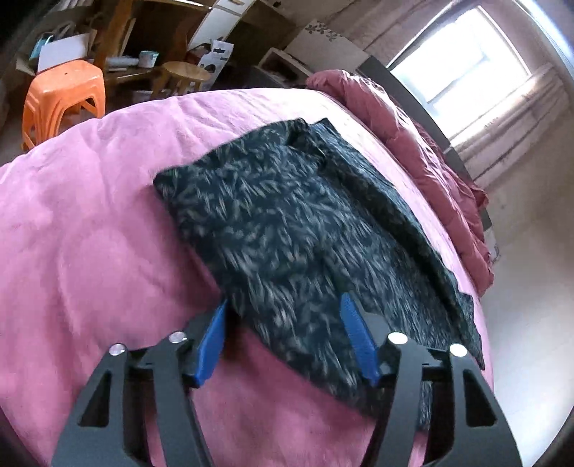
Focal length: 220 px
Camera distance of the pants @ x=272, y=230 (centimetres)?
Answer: Around 13.1 cm
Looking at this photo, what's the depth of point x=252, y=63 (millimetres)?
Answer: Around 1240 mm
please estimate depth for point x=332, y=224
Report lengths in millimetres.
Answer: Around 164 mm
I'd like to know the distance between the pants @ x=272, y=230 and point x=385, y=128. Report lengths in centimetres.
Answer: Around 95.8 cm
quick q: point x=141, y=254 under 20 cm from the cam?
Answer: Yes
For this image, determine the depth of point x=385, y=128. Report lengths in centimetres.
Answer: Around 81.6 cm
